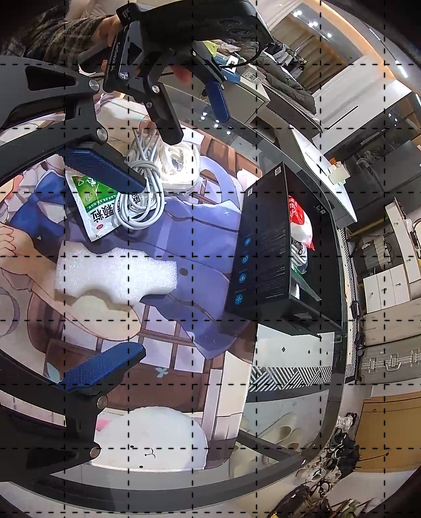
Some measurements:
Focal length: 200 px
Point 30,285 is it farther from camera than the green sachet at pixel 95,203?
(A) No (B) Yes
(A) No
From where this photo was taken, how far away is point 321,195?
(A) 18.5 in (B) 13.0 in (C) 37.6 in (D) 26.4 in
(A) 18.5 in
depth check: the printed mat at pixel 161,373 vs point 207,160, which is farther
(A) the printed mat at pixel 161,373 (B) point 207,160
(B) point 207,160
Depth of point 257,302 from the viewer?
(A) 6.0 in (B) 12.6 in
(A) 6.0 in
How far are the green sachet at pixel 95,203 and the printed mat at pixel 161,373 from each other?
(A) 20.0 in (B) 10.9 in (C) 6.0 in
(C) 6.0 in
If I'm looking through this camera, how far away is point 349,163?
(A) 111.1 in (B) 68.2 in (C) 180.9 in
(B) 68.2 in
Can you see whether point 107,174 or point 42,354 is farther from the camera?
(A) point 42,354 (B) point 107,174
(A) point 42,354
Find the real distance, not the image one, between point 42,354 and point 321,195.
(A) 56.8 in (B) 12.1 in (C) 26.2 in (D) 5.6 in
(C) 26.2 in
